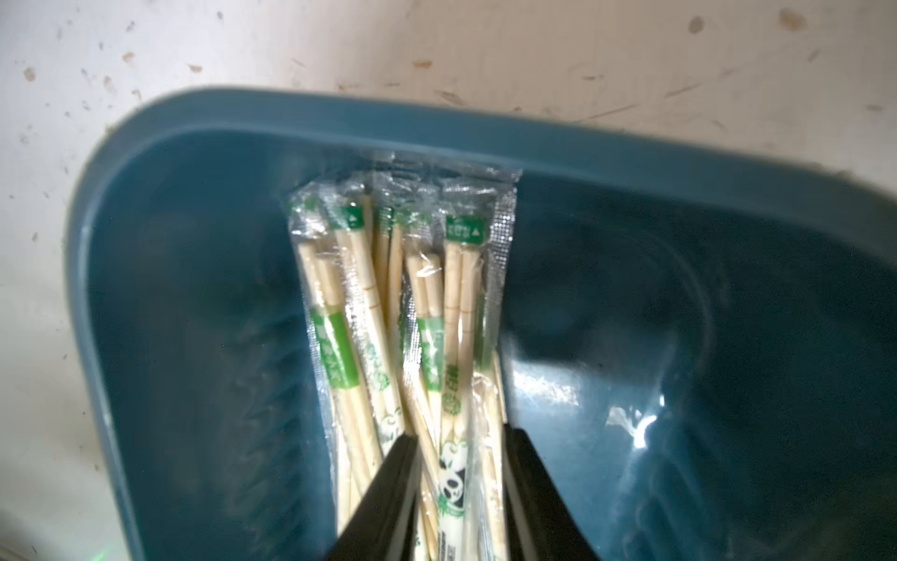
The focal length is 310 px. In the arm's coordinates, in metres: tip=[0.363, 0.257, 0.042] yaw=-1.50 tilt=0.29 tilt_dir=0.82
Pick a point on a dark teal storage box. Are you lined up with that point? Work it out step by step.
Dark teal storage box: at (699, 349)
Where the gripper would land: (461, 433)
Offset right in the picture ≈ 0.070 m
Offset up in the picture ≈ 0.029 m
Picture right, in the arm's axes = (cos(yaw), sin(yaw)) = (cos(-1.50), sin(-1.50)) = (0.071, -0.997)
Picture up, in the arm's axes = (-sin(yaw), cos(yaw)) = (0.997, 0.071)
Move = offset right * picture right + offset up * picture up = 0.070 * (0.071, -0.997) + 0.029 * (0.997, 0.071) = (0.034, -0.068) m
Goal = tip + move = (0.363, 0.257) + (0.034, -0.068) = (0.397, 0.189) m
Length of the move = sqrt(0.034^2 + (-0.068)^2) = 0.076 m
Lined up (within 0.02 m)? 0.076 >= 0.02, so no
